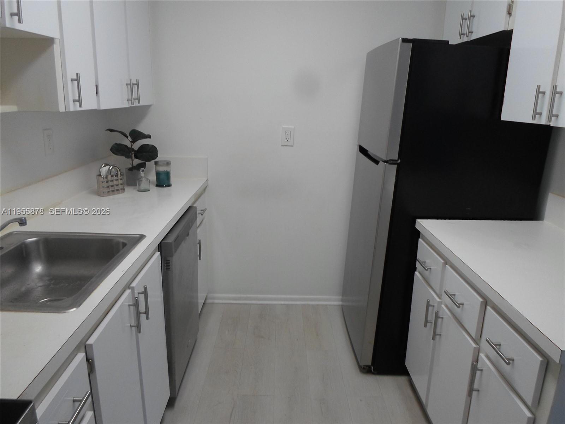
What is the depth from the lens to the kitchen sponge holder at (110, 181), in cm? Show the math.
Edges: (107, 163), (107, 196)
Actual span across the view ≈ 18.3 cm
Span in the image = 196 - 163 = 33 px
Focal length ≈ 410 px
Distance from the camera = focal length × actual span / span in the image = 410 × 18.3 / 33 = 227.4 cm
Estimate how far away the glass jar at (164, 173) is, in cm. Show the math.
Edges: (162, 160), (163, 187)
Actual span across the view ≈ 16.7 cm
Span in the image = √((163 - 162)² + (187 - 160)²) = 27 px
Distance from the camera = focal length × actual span / span in the image = 410 × 16.7 / 27 = 253.6 cm
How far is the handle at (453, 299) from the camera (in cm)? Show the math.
Edges: (446, 290), (461, 307)
Actual span across the view ≈ 8.2 cm
Span in the image = √((461 - 446)² + (307 - 290)²) = 23 px
Distance from the camera = focal length × actual span / span in the image = 410 × 8.2 / 23 = 146.2 cm
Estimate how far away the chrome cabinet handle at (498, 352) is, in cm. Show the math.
Edges: (486, 337), (510, 364)
Actual span across the view ≈ 10.1 cm
Span in the image = √((510 - 486)² + (364 - 337)²) = 36 px
Distance from the camera = focal length × actual span / span in the image = 410 × 10.1 / 36 = 115.0 cm
